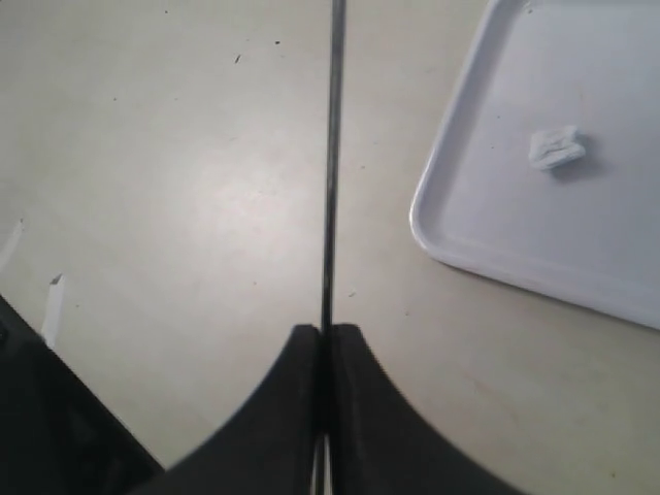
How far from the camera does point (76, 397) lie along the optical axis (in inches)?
16.49

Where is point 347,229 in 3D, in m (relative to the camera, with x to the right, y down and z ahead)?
(0.012, 0.002, 0.338)

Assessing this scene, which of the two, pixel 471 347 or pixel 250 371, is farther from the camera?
pixel 250 371

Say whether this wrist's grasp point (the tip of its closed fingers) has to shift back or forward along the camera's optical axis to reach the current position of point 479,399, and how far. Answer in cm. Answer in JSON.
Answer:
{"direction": "forward", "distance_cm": 14.5}

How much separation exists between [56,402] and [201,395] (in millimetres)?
164

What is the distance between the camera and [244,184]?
0.396 metres

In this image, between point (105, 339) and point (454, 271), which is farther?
point (105, 339)

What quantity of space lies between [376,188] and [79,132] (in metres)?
0.357

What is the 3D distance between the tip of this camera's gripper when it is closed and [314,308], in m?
0.210

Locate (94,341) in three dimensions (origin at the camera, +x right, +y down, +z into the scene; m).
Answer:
(-0.190, 0.094, 0.416)

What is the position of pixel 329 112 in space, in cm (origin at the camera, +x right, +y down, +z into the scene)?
(0.1, -8.5, 38.1)

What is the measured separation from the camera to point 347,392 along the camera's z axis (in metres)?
0.086

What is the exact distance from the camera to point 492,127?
313 mm

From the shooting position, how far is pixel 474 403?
0.265 metres

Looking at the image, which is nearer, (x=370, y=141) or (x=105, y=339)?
(x=370, y=141)

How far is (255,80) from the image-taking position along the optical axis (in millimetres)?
431

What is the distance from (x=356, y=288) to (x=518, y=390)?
10.9 cm

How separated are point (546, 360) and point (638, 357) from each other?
0.132ft

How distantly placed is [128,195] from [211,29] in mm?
175

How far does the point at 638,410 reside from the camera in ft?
0.759

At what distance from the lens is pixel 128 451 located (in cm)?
37.6

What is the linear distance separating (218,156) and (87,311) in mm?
172

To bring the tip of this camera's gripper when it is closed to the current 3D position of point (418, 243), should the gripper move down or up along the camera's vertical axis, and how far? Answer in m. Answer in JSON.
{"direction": "up", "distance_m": 0.021}

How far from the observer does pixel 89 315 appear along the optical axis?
0.430 meters

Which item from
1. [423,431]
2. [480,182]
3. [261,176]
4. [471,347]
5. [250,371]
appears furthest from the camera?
[261,176]

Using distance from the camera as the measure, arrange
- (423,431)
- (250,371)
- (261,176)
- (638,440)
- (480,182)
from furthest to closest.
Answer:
1. (261,176)
2. (250,371)
3. (480,182)
4. (638,440)
5. (423,431)

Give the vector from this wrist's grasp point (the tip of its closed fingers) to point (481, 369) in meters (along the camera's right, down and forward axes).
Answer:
(0.081, 0.043, 0.149)
